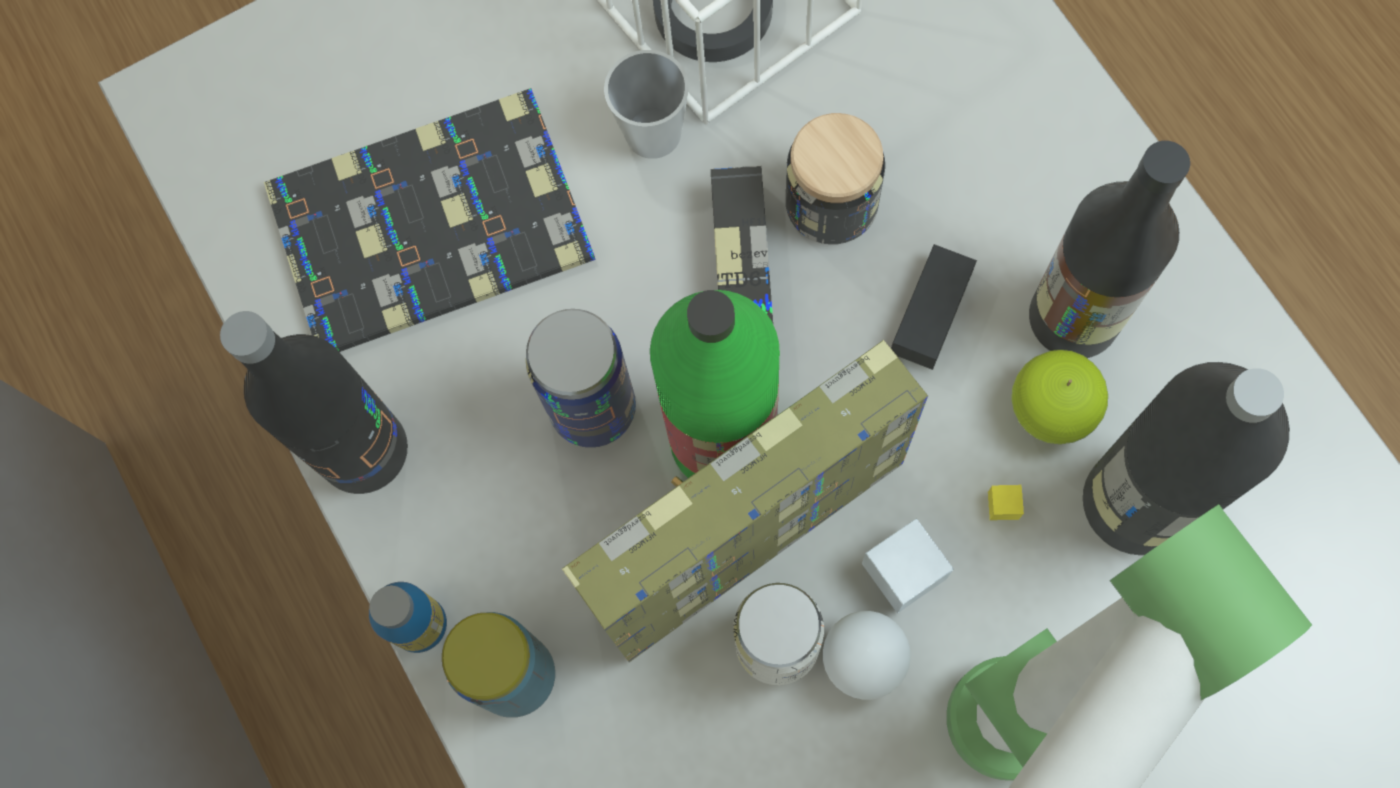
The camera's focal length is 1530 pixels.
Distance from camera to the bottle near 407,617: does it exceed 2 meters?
no
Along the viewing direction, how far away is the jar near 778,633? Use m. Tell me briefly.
Maybe 1.095 meters.
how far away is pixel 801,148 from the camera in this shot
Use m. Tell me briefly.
About 1.213 meters.
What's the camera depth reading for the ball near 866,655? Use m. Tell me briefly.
1.132 meters or so.
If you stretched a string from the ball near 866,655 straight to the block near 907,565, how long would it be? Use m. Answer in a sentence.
They're about 0.080 meters apart.
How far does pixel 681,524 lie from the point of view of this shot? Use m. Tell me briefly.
1.030 meters from the camera.
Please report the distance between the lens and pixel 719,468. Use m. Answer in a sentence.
That's 1.039 meters.
